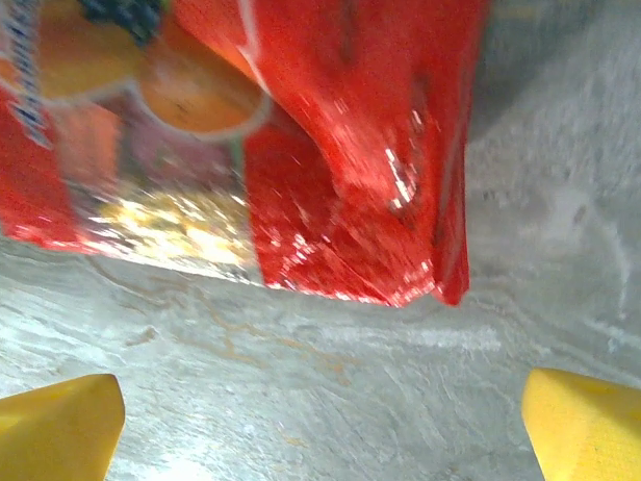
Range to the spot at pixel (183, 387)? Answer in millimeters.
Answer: 202 millimeters.
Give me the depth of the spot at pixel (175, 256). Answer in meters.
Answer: 0.118 meters.
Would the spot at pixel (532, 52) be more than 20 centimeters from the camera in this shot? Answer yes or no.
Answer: No.
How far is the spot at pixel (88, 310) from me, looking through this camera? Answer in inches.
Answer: 8.3 inches.
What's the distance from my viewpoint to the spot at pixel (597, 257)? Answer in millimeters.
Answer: 121 millimeters.
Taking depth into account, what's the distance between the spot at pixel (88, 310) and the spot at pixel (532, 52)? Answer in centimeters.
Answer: 22.5 centimeters.
